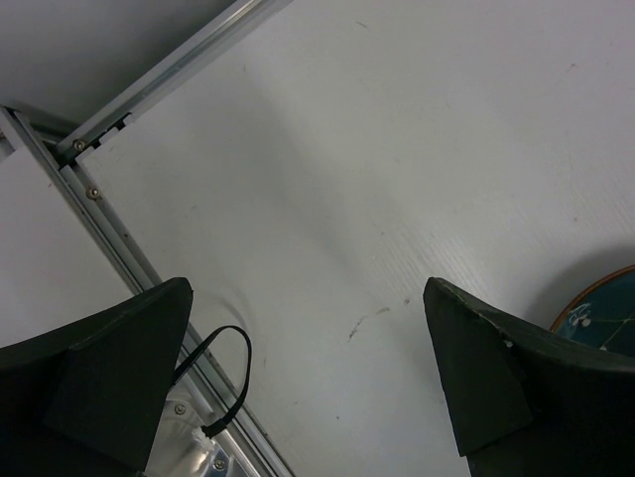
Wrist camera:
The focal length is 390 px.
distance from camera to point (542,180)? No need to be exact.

31 centimeters.

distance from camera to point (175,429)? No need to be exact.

32 centimeters.

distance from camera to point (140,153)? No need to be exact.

34 centimeters.

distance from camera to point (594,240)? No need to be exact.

31 centimeters.

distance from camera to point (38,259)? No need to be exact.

34 centimeters.

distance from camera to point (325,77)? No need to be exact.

32 centimeters.

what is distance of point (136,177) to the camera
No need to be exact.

34 centimeters.

